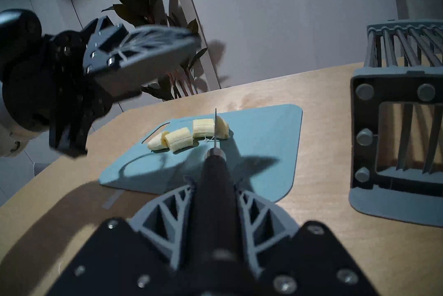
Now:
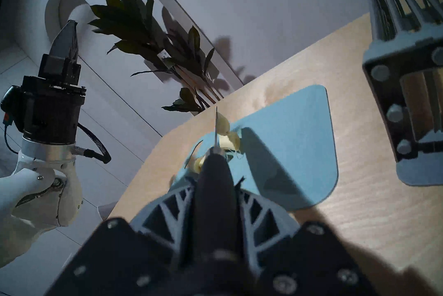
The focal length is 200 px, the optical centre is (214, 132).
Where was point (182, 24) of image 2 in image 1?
[185, 13]
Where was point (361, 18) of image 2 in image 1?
[350, 65]
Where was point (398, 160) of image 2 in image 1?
[353, 187]
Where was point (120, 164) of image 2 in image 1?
hidden
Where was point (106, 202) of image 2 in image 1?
[45, 161]
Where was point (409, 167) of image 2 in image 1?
[362, 195]
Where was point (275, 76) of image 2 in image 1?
[257, 88]
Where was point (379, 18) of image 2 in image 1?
[374, 56]
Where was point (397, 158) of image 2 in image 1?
[352, 184]
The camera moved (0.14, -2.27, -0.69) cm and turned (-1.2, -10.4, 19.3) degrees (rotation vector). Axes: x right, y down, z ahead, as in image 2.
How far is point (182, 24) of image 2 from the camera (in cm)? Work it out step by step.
Match in image 1: (185, 13)
Lens distortion: small
With the camera's turn undone = (185, 13) rotated by (1.2, 10.4, -19.3) degrees = (183, 21)
Disparity in y = 21 - 24 = -3 px, too small to triangulate
Depth: about 139.0 cm
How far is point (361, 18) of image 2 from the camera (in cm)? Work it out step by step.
Match in image 1: (350, 65)
Lens distortion: too large to triangulate
Depth: about 31.5 cm
